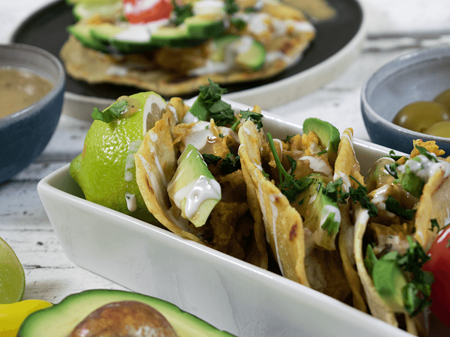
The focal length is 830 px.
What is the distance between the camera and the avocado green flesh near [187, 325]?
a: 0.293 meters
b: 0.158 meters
a
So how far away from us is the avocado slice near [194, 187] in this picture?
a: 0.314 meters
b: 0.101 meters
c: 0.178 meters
a
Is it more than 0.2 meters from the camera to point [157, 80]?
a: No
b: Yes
b
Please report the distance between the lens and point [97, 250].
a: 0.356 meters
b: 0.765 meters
a
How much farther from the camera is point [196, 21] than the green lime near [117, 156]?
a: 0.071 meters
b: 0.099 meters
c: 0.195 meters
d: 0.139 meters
c
